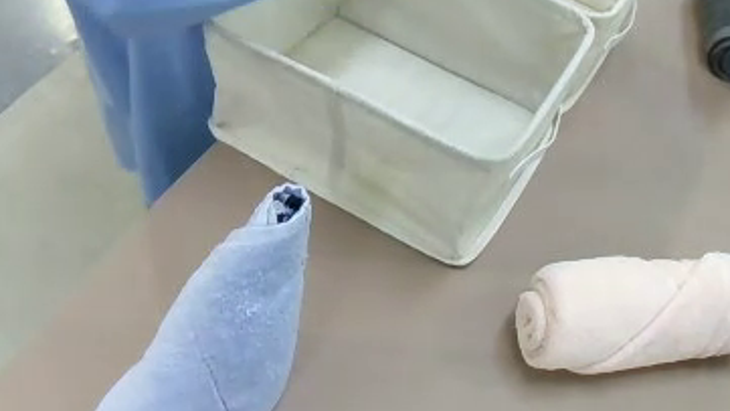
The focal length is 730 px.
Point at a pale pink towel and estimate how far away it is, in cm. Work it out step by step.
Pixel: (599, 314)
Edges: (643, 259), (655, 364)
Apparent size = sqrt((655 - 643)^2 + (364 - 259)^2) = 106 px
Physical size ≈ 8.5 cm
Distance = focal length * physical size / apparent size = 730 * 8.5 / 106 = 58.5 cm
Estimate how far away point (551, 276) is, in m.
0.552
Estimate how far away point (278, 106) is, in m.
0.568
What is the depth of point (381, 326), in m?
0.582
